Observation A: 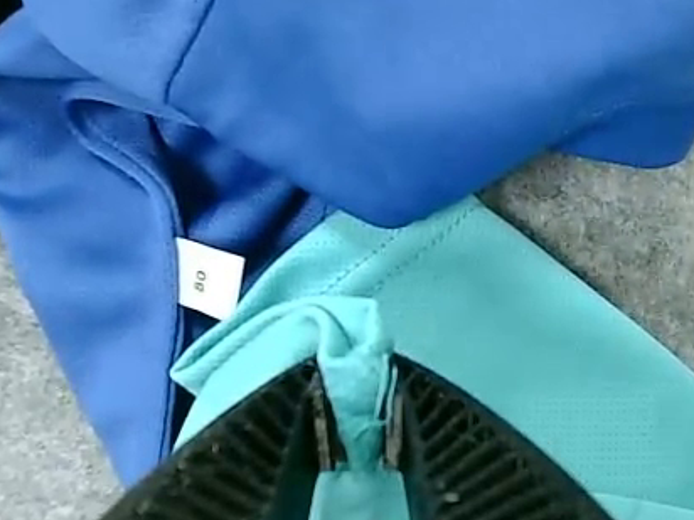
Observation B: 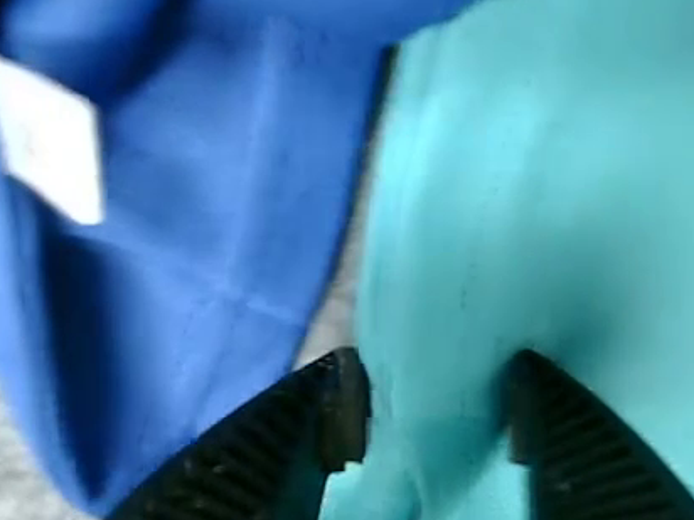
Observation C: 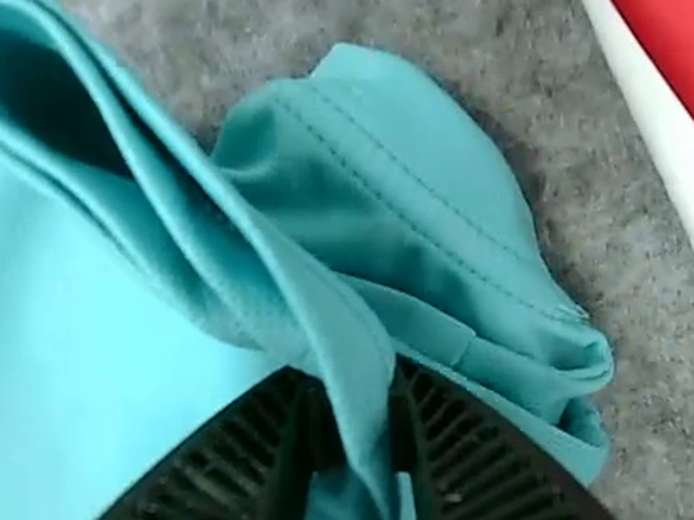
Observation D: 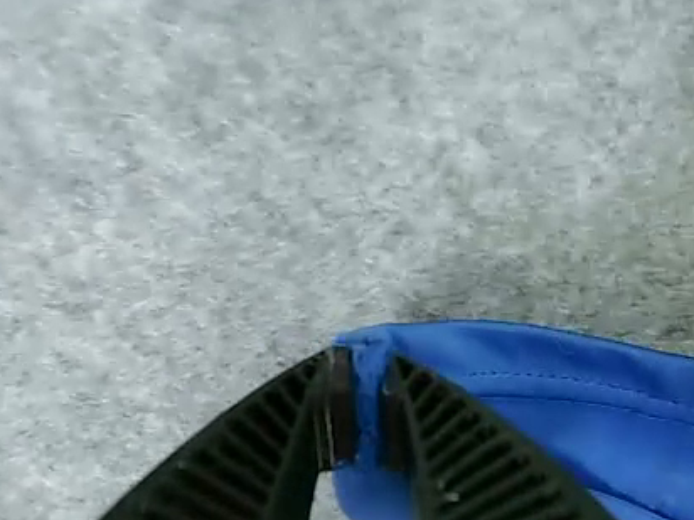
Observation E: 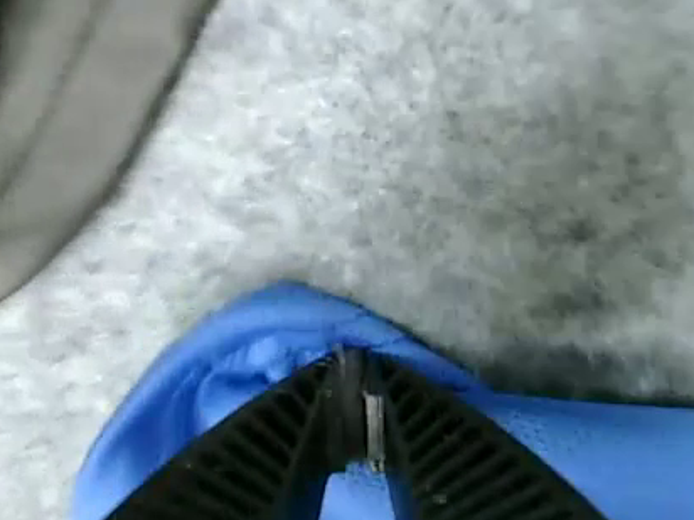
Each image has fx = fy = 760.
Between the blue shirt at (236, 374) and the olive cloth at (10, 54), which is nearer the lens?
The olive cloth
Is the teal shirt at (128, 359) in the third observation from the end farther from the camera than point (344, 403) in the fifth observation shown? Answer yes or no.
Yes
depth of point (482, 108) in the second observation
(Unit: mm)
Approx. 104 mm
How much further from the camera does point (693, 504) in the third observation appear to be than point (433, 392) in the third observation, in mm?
Approx. 65 mm
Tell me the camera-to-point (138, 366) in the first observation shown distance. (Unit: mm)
Approx. 161 mm
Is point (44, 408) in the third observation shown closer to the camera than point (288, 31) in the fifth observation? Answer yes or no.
No
